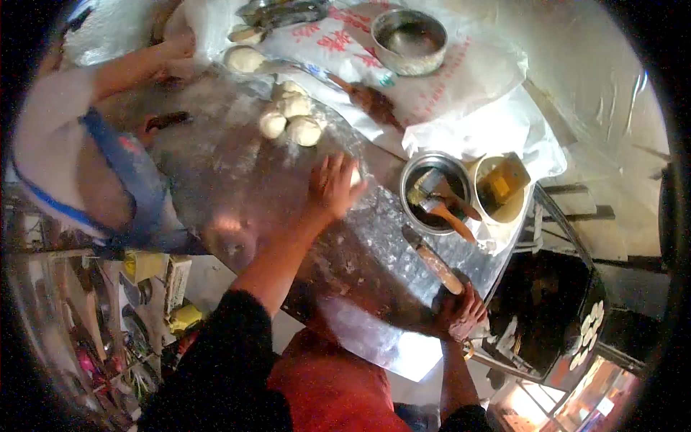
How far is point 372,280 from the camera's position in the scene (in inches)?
18.65

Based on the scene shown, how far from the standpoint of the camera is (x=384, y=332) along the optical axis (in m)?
0.466

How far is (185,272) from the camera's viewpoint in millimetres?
1092

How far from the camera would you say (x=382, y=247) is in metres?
0.477

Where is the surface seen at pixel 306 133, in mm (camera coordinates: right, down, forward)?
(-74, -186, 453)

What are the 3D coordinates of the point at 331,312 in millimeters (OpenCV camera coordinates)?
(-19, 213, 474)

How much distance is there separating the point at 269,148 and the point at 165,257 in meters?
0.999

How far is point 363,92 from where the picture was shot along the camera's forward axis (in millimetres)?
430

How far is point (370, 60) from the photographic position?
0.391 m

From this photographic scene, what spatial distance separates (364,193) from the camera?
1.567 ft

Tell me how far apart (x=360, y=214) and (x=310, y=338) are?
0.316 meters

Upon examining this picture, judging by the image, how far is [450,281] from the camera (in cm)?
43.7

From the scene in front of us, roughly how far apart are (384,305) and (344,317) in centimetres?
9.5

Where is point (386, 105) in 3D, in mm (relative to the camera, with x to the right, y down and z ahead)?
(103, -250, 435)

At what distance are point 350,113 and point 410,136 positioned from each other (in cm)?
15.8

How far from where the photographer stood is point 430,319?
1.497 ft
